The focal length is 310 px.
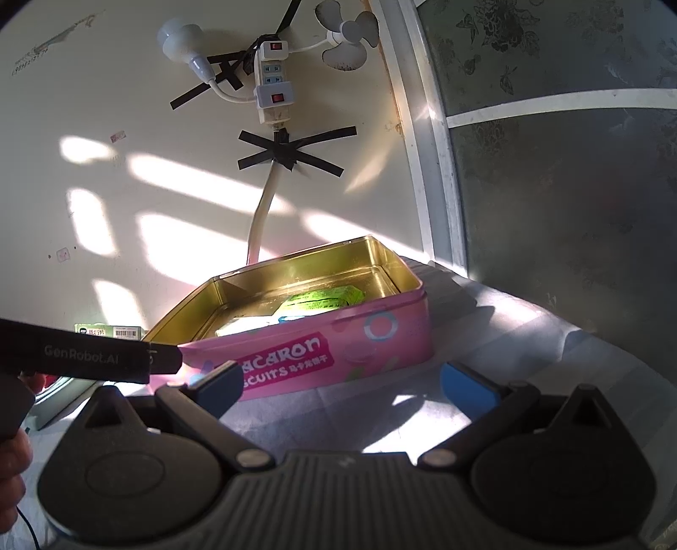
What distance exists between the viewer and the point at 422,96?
535 millimetres

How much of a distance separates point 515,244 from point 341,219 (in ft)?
1.095

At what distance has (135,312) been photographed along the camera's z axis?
0.530m

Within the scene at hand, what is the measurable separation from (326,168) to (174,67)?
1.242ft

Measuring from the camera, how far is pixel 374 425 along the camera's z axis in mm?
223

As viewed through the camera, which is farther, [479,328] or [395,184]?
[395,184]

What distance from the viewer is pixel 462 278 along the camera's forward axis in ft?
1.422

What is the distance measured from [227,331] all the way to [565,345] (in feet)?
1.232

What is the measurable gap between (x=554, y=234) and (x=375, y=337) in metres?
0.339

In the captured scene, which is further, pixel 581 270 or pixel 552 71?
pixel 581 270

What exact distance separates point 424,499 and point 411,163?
65.4 cm

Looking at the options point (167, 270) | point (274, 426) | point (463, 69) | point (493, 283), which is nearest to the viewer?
point (274, 426)

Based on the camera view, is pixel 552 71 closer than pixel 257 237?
Yes

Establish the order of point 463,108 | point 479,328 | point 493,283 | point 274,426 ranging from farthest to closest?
1. point 493,283
2. point 463,108
3. point 479,328
4. point 274,426

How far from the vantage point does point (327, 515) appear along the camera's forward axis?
41 millimetres

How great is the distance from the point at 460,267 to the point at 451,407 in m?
0.480

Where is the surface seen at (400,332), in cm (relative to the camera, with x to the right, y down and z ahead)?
(4.6, 3.5, 26.8)

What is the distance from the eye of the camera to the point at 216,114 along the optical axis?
1.570 feet

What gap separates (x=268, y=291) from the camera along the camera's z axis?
568mm

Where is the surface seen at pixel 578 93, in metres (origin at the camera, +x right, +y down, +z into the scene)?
(0.289, -0.247, 0.252)

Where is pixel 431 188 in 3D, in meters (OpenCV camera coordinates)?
(0.174, -0.212, 0.607)

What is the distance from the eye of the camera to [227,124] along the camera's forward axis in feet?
1.612

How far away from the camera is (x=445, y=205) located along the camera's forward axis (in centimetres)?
62.1
